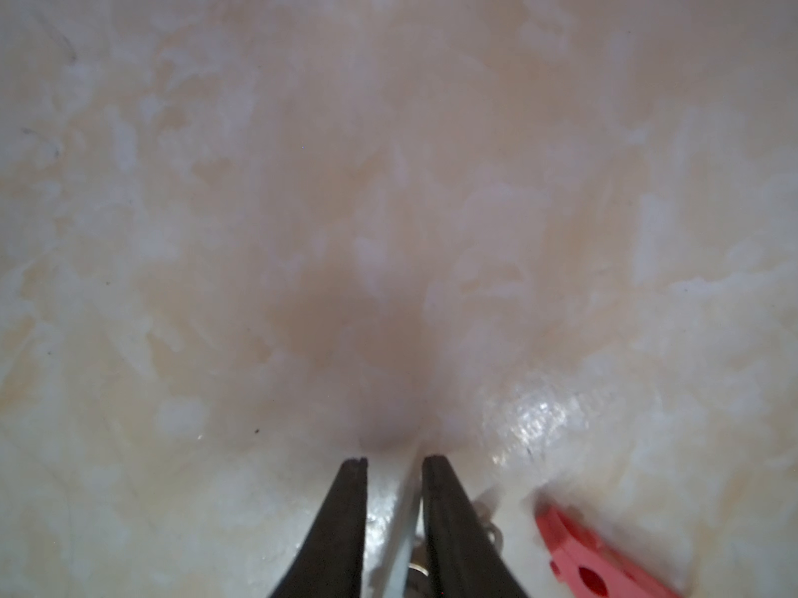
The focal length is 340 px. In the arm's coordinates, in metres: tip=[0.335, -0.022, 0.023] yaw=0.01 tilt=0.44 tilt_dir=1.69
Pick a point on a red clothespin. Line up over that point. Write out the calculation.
Red clothespin: at (588, 565)
Spot straight below the gripper: (407, 462)
Error right in the picture ~ 0.052 m
Error up in the picture ~ -0.021 m
Picture right, in the arm's axes = (cos(yaw), sin(yaw)) = (cos(0.01), sin(0.01)) = (1.000, 0.010)
Picture up, in the arm's axes = (-sin(yaw), cos(yaw)) = (-0.010, 1.000)
Move = error right * picture right + error up * picture up = 0.052 * (1.000, 0.010) + (-0.021) * (-0.010, 1.000) = (0.052, -0.020) m
Target = tip + move = (0.335, -0.022) + (0.052, -0.020) = (0.387, -0.042) m
Distance to move = sqrt(0.052**2 + (-0.020)**2) = 0.056 m
Already lined up (within 0.02 m)? 0.056 >= 0.02, so no
